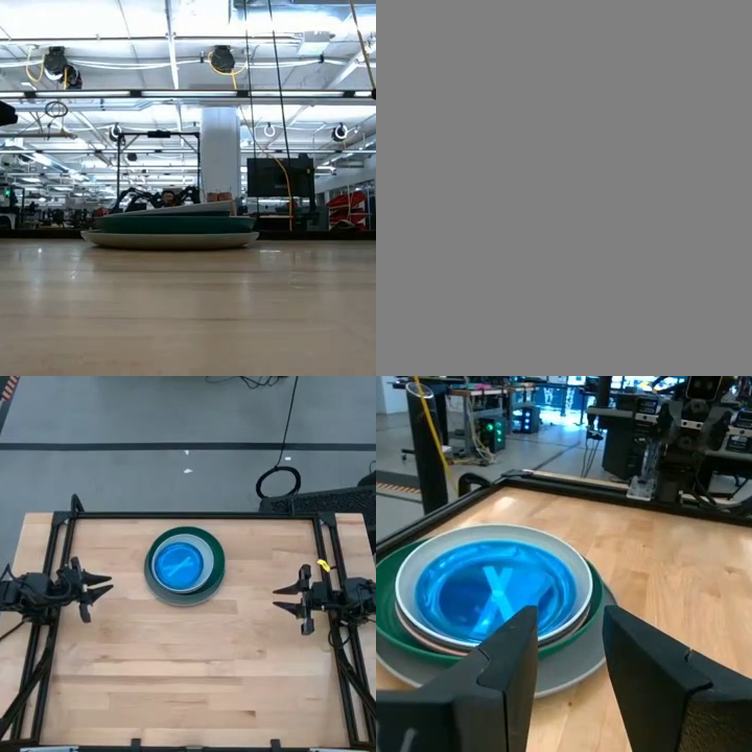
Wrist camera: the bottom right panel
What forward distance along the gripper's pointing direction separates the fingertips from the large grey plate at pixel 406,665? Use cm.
14.1
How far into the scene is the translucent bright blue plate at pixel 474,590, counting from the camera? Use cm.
34.9
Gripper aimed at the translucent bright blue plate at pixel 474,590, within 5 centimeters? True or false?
False.
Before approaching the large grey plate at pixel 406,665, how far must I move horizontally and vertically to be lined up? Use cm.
left: 12.2, down: 11.9
